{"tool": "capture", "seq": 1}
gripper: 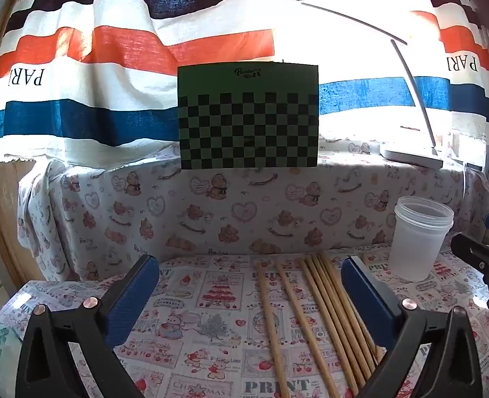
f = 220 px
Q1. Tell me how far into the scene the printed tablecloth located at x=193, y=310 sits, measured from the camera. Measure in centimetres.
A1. 21.9

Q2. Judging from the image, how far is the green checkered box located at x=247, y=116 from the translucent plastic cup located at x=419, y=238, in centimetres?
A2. 26.9

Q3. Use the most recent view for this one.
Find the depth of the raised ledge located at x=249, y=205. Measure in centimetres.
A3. 30.2

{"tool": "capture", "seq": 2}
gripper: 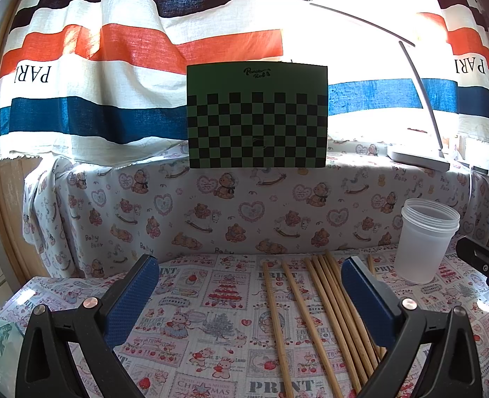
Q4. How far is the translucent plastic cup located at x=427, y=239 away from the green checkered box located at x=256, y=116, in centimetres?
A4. 26.8

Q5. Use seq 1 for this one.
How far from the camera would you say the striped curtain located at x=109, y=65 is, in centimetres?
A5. 22.5

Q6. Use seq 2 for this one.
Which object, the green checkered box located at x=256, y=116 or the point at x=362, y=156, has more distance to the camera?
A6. point at x=362, y=156

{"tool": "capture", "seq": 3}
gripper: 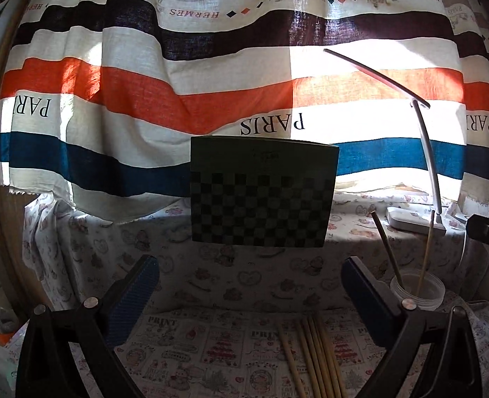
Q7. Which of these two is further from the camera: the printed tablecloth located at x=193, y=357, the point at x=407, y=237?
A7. point at x=407, y=237

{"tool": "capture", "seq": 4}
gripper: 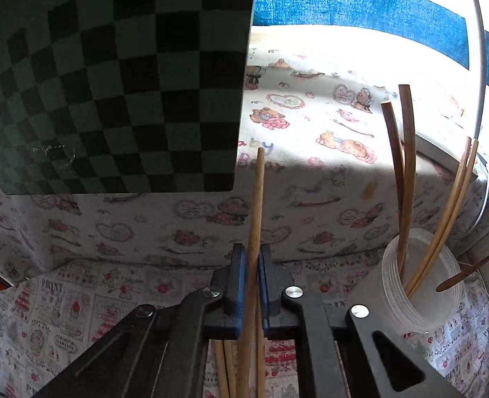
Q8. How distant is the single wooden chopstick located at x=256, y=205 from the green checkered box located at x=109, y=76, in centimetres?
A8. 9.2

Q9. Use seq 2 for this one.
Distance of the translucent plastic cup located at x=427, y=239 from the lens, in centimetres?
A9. 19.7

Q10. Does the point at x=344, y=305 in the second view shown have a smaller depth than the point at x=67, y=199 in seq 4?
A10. No

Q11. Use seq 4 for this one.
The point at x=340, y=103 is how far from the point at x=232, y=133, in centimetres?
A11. 17.6

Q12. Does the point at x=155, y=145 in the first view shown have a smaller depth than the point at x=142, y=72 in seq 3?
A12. No

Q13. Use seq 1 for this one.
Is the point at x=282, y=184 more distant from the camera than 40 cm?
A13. No

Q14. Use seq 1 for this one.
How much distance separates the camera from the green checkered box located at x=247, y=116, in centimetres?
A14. 24.1

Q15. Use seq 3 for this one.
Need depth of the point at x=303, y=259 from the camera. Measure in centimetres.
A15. 29.9

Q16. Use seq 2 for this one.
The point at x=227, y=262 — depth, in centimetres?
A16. 31.2

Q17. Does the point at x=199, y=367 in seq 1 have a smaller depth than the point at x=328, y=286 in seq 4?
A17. Yes

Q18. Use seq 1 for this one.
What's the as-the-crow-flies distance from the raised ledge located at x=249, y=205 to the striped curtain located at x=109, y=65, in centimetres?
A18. 30.3

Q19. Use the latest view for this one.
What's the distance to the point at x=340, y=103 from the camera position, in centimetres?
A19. 19.6

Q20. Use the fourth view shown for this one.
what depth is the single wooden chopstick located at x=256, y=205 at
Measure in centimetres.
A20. 11.4

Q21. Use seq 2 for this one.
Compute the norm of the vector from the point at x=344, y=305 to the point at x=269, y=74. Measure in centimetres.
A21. 28.6

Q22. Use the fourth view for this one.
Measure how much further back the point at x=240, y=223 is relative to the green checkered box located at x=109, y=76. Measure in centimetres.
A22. 11.2

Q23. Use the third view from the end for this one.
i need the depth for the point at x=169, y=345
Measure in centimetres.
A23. 16.8

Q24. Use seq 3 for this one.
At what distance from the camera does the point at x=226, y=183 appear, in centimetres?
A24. 24.8

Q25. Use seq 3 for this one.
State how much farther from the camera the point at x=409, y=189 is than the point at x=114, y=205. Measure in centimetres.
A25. 8.0

